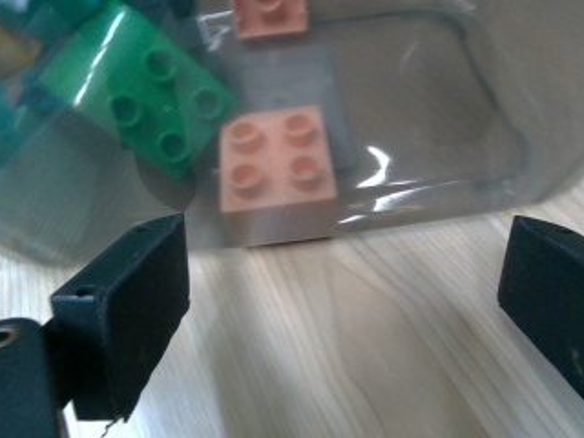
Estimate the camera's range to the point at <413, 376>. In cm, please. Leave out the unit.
10
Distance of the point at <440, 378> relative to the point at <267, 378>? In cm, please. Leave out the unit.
4
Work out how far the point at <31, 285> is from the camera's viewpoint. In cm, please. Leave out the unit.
13
